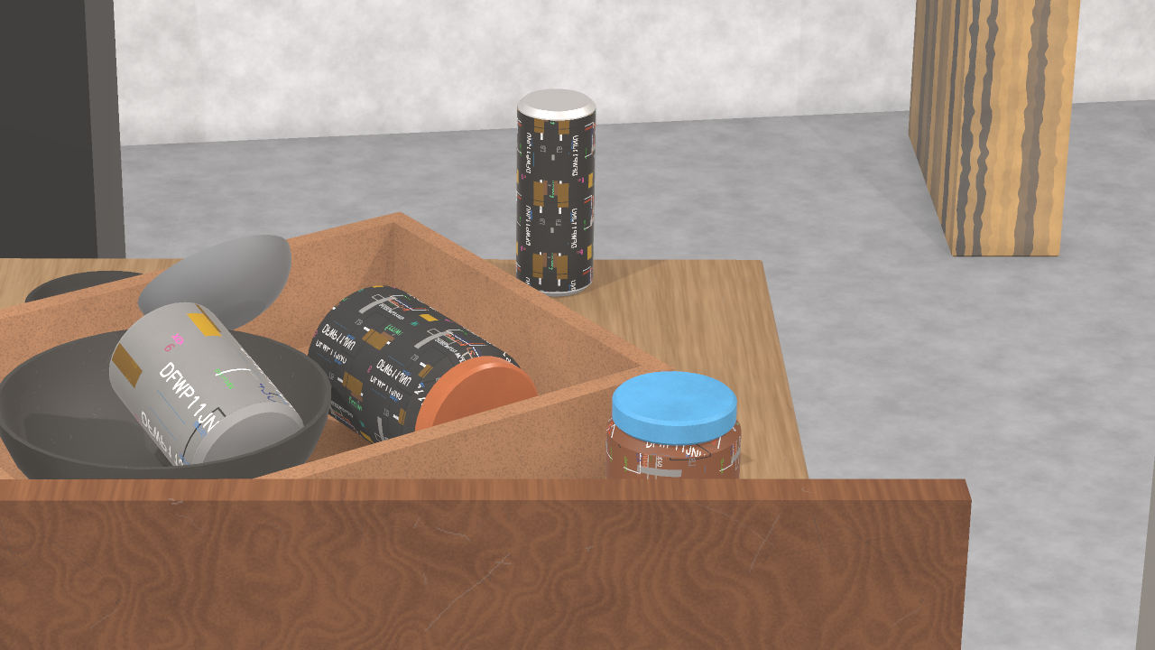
* **the can at (197, 387) range from camera:** 177 cm
* **the jar at (408, 366) distance from viewpoint:** 182 cm
* **the point at (703, 394) depth (from camera):** 175 cm
* **3D distance between the bowl at (226, 279) and the can at (197, 387):** 12 cm
* **the bowl at (226, 279) range from camera:** 187 cm
